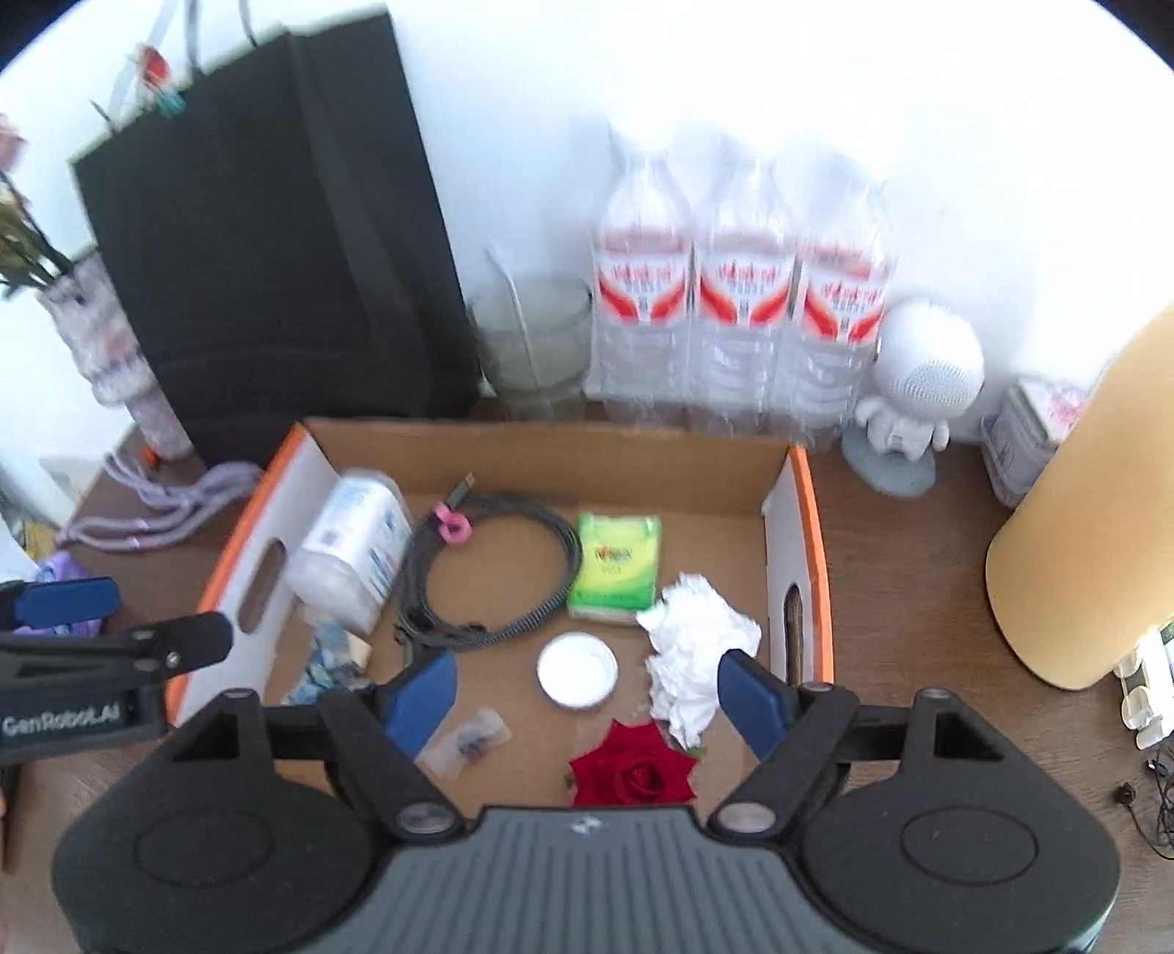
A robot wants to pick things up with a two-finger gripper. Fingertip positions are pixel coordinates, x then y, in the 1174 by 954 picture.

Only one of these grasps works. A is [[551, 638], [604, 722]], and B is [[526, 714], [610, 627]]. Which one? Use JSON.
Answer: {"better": "A", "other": "blocked"}

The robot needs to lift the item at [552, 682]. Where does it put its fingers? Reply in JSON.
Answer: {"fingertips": [[532, 666], [627, 686]]}

